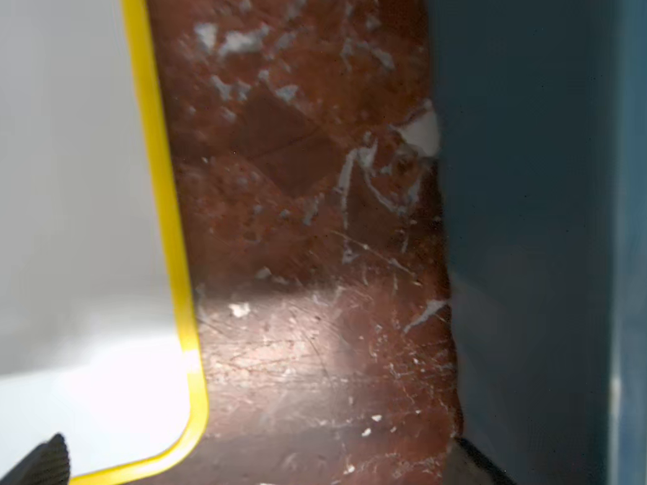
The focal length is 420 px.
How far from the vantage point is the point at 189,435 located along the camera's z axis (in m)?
0.129

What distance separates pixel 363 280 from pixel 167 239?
6.3cm

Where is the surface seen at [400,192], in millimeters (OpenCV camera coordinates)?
(22, -15, 135)

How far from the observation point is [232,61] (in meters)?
0.106

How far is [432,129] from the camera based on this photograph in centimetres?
13.3

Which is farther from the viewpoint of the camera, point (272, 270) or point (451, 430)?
point (451, 430)

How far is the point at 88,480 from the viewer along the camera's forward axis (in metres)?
0.121

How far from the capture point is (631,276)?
6.8 centimetres

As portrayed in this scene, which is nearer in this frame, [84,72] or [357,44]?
[84,72]

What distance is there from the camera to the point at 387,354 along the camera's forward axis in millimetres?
149

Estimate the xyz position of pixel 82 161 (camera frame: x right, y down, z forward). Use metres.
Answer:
(-0.062, -0.020, 0.098)

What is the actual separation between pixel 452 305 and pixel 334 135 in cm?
6.6

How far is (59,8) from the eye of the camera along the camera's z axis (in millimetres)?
87

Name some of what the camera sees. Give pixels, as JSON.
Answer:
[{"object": "box wall", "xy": [541, 147]}]

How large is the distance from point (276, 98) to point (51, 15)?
0.058 meters

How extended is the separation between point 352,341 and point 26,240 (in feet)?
0.335

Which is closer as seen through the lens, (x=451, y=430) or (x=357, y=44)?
(x=357, y=44)

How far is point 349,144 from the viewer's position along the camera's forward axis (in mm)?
124
